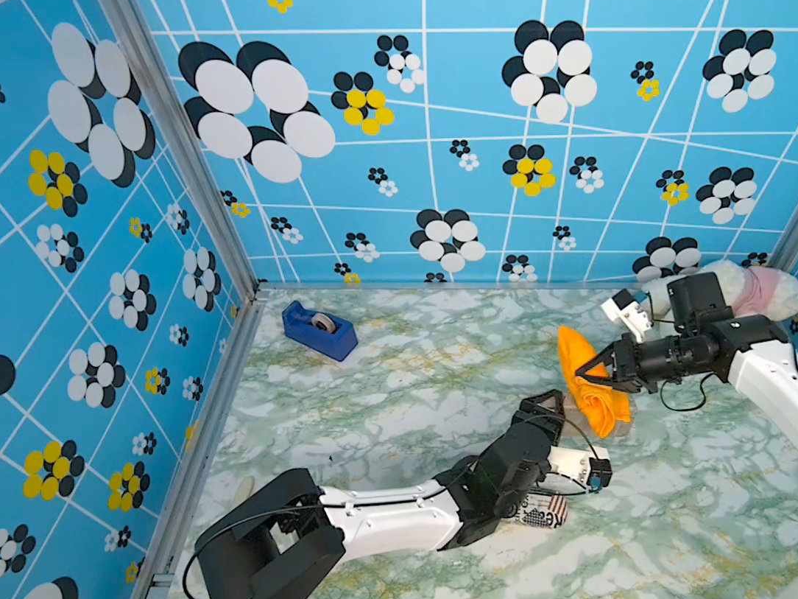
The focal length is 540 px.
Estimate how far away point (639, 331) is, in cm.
75.8
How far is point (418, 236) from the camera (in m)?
1.172
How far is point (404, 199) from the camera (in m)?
1.107
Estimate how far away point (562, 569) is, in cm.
84.5
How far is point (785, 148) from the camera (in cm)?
100.5
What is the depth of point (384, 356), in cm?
110.9
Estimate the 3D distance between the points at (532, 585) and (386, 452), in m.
0.333
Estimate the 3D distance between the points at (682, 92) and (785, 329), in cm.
59.0
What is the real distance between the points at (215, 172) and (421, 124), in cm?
41.2
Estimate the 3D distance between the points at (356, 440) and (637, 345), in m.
0.533
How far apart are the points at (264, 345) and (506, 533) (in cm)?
62.4
